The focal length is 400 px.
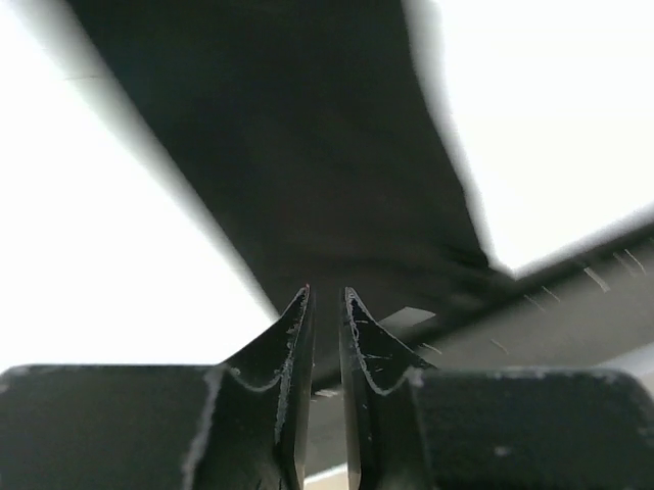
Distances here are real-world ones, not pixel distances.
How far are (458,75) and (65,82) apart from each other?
8.22 inches

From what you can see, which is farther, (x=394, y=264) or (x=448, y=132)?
(x=394, y=264)

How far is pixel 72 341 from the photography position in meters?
0.323

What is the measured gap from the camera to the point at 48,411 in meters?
0.032

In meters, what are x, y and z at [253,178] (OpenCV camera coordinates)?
(-0.046, -0.042, 0.238)

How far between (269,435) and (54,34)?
0.762 ft

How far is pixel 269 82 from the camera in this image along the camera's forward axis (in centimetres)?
20.6

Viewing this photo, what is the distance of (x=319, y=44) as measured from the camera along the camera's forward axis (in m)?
0.196

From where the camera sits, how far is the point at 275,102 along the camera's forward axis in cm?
21.2

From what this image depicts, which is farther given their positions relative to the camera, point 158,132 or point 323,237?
point 323,237

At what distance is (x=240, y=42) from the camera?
19.5cm

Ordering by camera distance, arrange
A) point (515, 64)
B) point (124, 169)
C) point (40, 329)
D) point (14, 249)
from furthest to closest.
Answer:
point (40, 329)
point (14, 249)
point (124, 169)
point (515, 64)

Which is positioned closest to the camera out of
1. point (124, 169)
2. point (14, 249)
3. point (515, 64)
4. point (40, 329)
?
point (515, 64)

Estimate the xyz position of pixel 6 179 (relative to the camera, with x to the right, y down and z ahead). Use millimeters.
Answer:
(-197, -42, 241)

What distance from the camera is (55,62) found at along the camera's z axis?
20.4 cm

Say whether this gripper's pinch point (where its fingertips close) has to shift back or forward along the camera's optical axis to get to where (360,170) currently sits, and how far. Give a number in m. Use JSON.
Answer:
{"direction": "forward", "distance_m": 0.085}

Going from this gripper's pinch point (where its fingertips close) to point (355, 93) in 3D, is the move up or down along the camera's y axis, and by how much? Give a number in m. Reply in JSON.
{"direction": "up", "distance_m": 0.099}

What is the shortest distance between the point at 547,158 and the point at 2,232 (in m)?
0.352

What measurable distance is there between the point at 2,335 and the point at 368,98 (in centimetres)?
33.6

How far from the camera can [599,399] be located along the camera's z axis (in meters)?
0.033

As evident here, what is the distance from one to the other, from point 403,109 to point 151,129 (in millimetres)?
140

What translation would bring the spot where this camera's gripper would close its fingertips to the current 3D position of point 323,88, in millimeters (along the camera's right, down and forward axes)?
(-2, -101, 58)

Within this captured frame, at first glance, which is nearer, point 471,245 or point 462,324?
point 471,245

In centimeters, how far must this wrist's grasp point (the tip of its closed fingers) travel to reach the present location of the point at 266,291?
14.9

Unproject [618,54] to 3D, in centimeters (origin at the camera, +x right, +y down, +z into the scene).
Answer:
(15.1, -10.1, 20.7)

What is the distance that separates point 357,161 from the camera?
0.757ft

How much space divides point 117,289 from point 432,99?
0.252m
